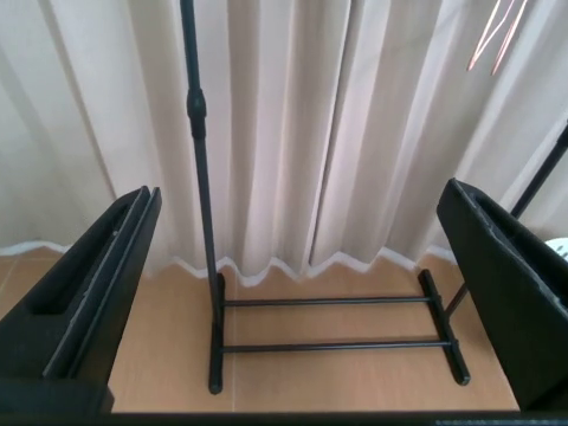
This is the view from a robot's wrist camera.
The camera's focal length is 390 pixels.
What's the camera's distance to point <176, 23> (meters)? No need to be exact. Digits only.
0.80
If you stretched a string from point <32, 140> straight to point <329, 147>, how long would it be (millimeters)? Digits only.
831
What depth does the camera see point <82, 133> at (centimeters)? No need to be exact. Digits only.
100
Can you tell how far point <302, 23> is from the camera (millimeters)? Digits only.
843
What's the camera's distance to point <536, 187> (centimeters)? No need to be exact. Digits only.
87
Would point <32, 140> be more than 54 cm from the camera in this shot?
yes
